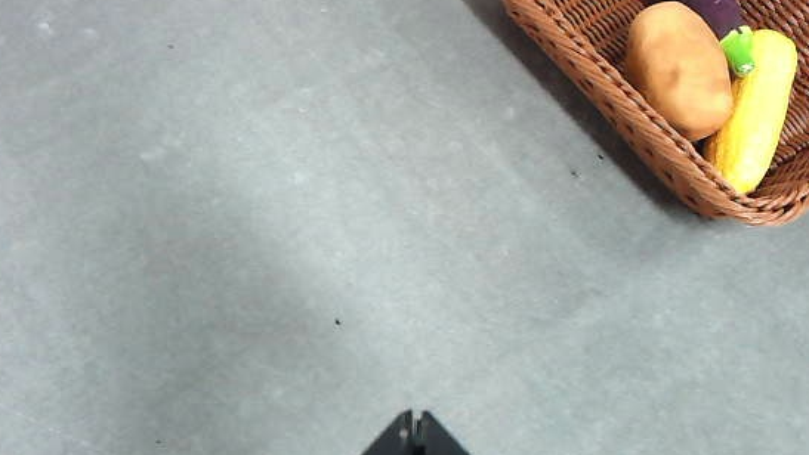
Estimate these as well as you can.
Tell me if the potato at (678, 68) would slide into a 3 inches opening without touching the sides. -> Yes.
